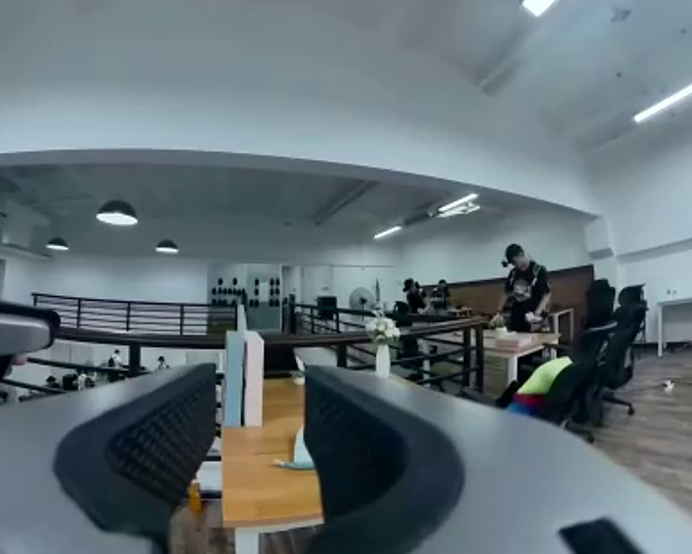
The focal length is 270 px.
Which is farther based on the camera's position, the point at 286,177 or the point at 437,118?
the point at 286,177

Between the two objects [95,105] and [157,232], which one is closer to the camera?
[95,105]

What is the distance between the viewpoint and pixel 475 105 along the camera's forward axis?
2.580 meters

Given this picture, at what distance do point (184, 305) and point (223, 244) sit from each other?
1761mm

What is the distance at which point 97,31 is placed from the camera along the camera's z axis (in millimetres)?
939

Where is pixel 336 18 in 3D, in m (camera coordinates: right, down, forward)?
(0.074, -2.275, 1.796)

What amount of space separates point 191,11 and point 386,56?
71.41 inches

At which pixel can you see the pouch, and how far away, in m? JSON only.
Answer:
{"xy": [298, 449], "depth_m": 0.753}

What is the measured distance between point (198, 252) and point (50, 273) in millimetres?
3896

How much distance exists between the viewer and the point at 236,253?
5937mm

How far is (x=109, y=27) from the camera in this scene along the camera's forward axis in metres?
0.984

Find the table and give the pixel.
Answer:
[263, 496]

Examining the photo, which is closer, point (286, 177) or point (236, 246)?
point (286, 177)

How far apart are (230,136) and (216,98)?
33.3 centimetres

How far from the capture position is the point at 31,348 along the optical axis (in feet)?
0.378

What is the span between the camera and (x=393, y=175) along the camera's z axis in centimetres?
205.9

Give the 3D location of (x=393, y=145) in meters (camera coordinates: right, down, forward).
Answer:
(0.410, -1.007, 2.001)

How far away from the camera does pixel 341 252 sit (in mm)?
6857

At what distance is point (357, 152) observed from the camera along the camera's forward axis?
184.3 centimetres
